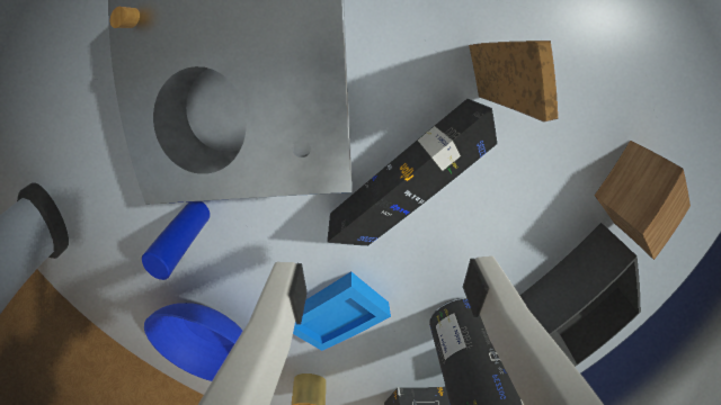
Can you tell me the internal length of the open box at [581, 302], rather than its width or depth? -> 15.1 cm
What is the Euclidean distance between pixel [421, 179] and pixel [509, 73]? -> 7.3 cm
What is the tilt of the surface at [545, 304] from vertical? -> 0°
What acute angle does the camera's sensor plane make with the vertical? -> 62°
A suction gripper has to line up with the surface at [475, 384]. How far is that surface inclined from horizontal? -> 90°
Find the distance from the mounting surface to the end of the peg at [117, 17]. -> 1.2 cm
